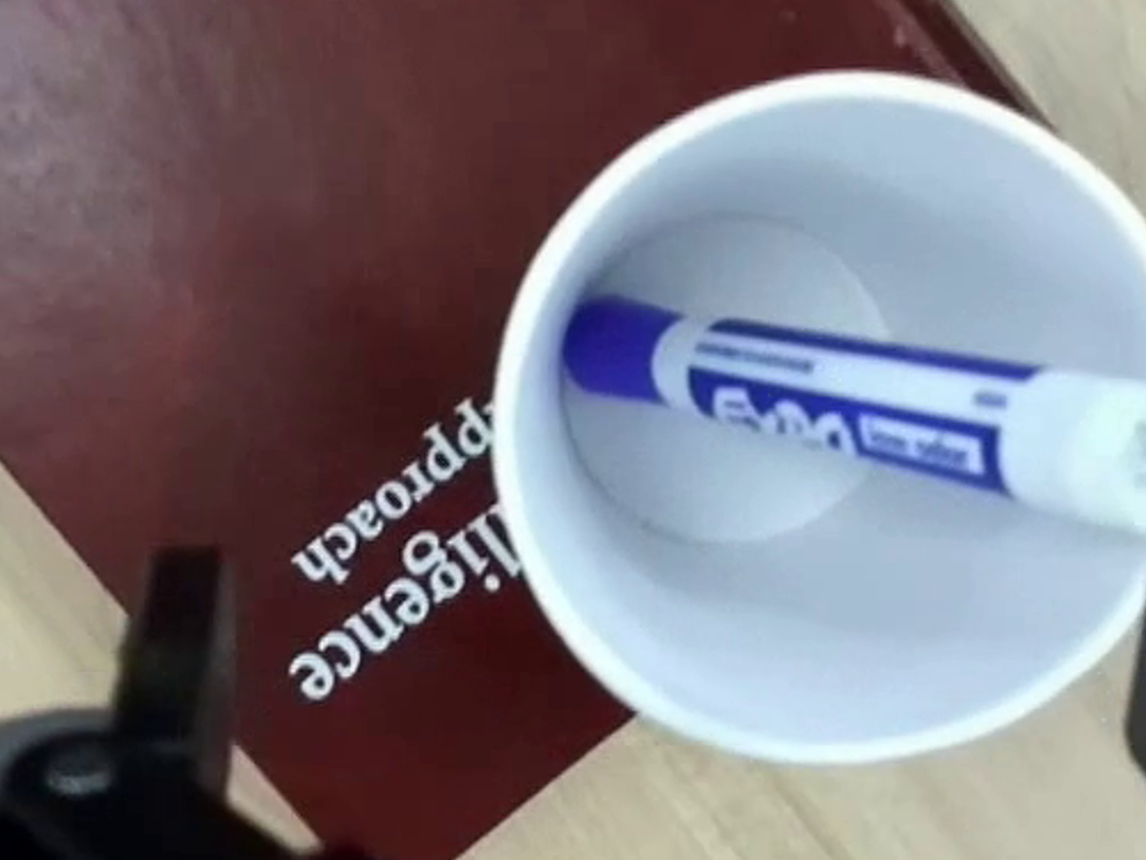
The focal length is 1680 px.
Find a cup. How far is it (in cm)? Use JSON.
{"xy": [844, 654], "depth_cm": 23.6}
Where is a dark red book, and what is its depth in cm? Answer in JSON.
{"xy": [182, 115], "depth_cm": 31.9}
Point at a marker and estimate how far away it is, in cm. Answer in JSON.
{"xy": [812, 400], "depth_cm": 21.4}
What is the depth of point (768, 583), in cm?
26.7
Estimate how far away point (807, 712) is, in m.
0.219
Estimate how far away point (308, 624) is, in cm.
32.8
